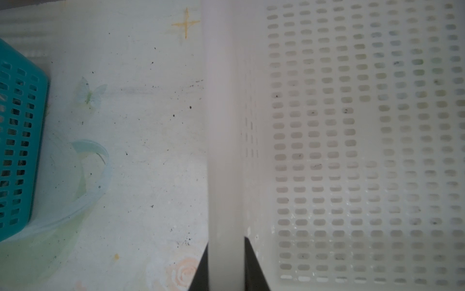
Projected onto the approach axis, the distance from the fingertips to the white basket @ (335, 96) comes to 10.5 centimetres.
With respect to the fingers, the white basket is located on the right.
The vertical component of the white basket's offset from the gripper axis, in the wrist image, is 6.3 centimetres up.
